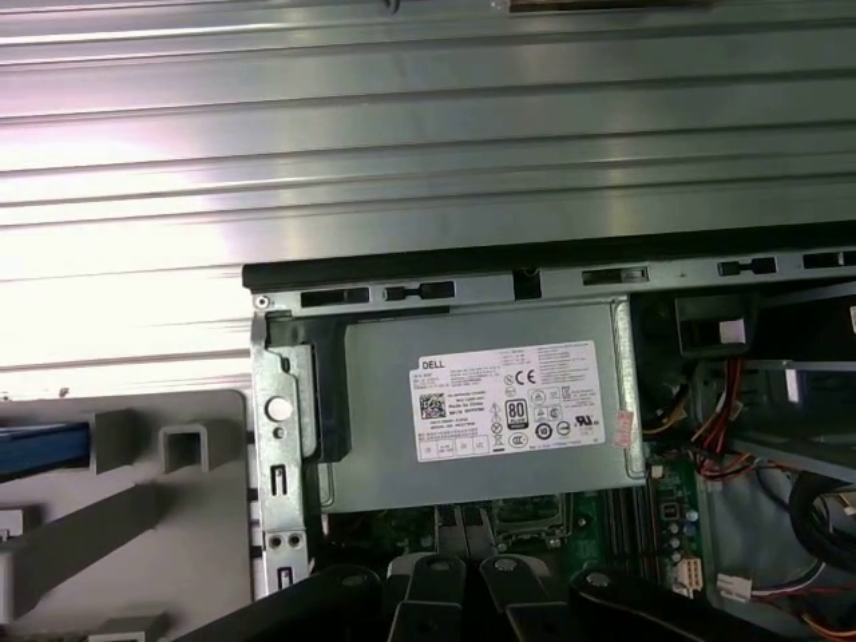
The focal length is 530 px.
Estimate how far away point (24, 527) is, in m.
0.349
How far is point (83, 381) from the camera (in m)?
0.371
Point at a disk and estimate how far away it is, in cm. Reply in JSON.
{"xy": [40, 448], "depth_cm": 28.8}
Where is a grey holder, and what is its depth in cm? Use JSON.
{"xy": [149, 523], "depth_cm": 35.2}
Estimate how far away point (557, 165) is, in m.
0.386
